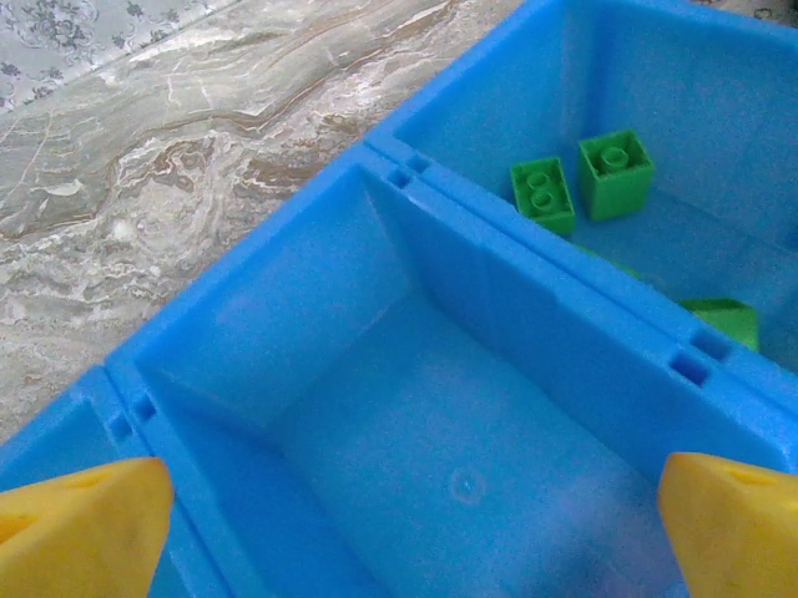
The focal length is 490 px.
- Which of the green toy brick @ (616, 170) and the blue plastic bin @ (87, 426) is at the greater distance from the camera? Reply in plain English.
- The more distant is the green toy brick.
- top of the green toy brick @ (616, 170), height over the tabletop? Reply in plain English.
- It reaches 5.3 cm.
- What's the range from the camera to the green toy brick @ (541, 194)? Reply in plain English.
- Roughly 29.8 cm from the viewpoint.
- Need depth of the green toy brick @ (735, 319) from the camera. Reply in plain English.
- 23.0 cm or so.
